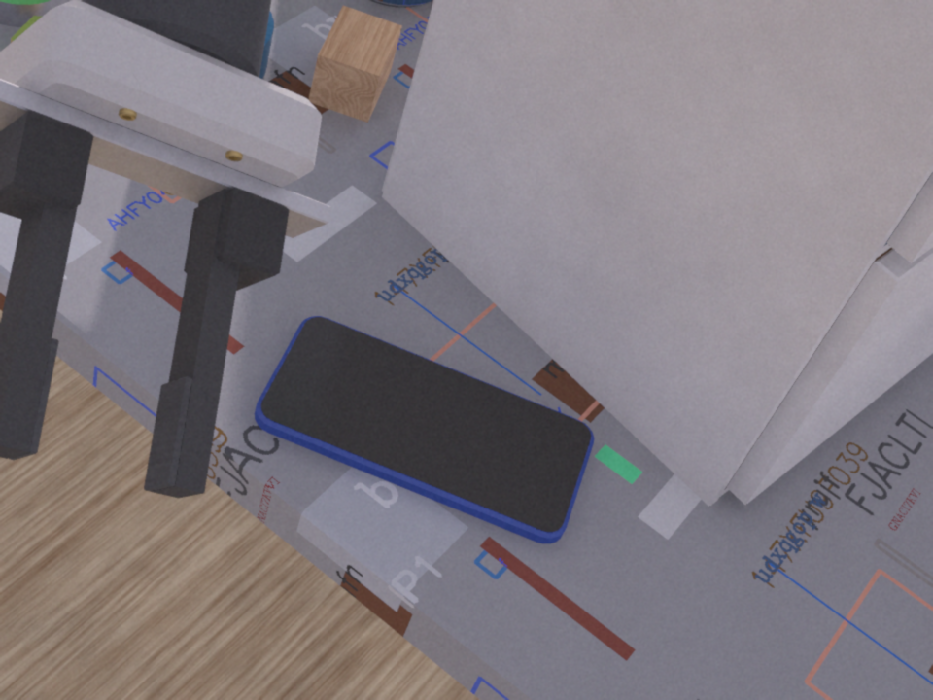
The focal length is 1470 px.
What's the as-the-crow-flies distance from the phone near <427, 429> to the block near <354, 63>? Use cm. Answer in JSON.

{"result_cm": 22.1}

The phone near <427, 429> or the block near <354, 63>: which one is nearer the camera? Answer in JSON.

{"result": "phone"}

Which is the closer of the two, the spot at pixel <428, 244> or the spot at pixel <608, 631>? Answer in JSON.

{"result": "spot at pixel <608, 631>"}

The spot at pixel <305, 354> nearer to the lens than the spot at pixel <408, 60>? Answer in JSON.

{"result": true}

